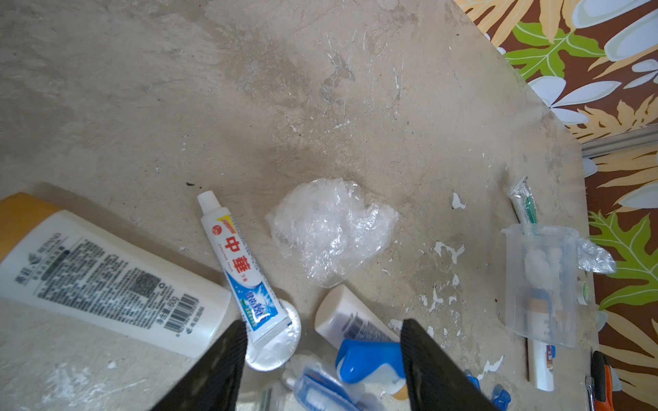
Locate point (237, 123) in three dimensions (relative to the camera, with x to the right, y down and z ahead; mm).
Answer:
(-73, -61, 187)

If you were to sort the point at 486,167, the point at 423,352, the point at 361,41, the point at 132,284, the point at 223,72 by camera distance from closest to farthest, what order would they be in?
the point at 423,352 → the point at 132,284 → the point at 223,72 → the point at 361,41 → the point at 486,167

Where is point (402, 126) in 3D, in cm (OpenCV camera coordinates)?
(9.3, -8.9, 28.4)

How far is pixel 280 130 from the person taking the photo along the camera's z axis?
204 mm

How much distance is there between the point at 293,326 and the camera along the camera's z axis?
17.8 centimetres

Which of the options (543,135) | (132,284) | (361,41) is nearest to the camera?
(132,284)

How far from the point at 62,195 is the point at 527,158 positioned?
63.9 cm

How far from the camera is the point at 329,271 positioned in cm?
21.1

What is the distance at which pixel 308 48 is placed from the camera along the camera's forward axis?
0.229 metres

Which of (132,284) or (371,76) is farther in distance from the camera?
(371,76)

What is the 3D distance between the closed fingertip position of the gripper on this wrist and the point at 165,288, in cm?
10.1

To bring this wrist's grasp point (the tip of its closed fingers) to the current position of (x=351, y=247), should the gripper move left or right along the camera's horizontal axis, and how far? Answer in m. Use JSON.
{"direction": "right", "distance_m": 0.023}

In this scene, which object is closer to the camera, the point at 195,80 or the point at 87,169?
the point at 87,169

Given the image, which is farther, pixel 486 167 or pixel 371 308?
pixel 486 167

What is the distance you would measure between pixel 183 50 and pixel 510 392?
538mm

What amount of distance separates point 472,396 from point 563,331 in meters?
0.351

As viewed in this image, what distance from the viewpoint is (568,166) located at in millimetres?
566

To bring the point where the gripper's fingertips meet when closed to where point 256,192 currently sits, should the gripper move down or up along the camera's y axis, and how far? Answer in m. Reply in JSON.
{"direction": "up", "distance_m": 0.058}

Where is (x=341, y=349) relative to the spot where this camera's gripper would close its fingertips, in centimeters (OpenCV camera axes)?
(1.0, 4.6, 6.6)

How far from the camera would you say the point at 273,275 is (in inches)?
7.37

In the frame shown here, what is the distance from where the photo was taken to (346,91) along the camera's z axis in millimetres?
247

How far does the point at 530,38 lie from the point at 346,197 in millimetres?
523

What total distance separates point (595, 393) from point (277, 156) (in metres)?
0.753

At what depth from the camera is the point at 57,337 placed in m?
0.126

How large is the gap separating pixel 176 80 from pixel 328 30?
0.527ft

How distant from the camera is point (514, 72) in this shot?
0.476 metres

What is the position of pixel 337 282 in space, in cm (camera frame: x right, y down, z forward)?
(1.0, 6.9, 21.3)
